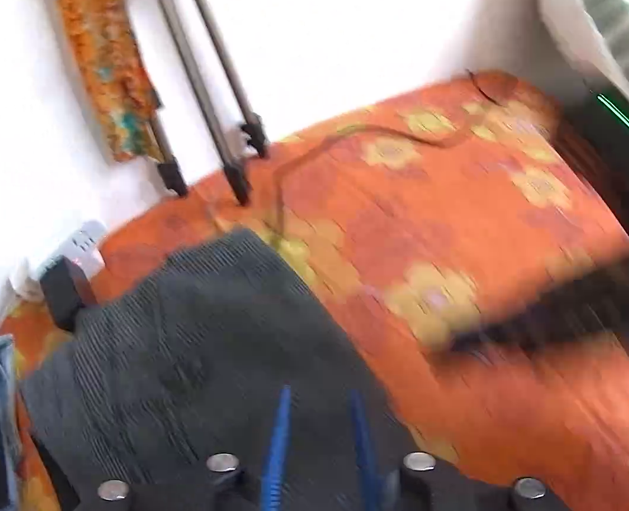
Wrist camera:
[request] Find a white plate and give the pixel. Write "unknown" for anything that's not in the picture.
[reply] unknown
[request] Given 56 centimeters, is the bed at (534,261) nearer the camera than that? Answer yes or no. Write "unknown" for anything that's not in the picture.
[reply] yes
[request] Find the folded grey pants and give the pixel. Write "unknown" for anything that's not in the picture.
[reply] (208,344)
